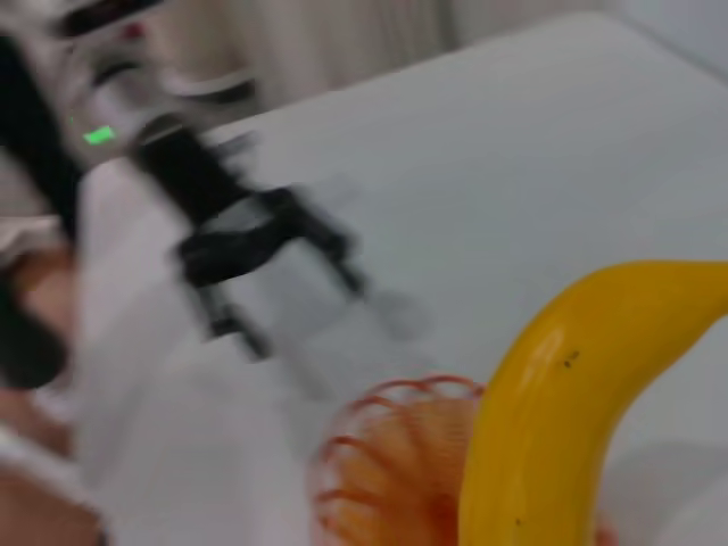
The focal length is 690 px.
Checking the spot at pixel (265, 444) against the spot at pixel (411, 208), the farther from the camera turns out to be the spot at pixel (411, 208).
The range offset of the spot at pixel (230, 126) beyond the spot at pixel (167, 154) is 309 mm.
The estimated depth of the spot at pixel (416, 406) from the camera is 386 mm.
The depth at the spot at pixel (226, 383) is 465 mm.
The distance between the lens and the spot at pixel (182, 498) is 405 mm.
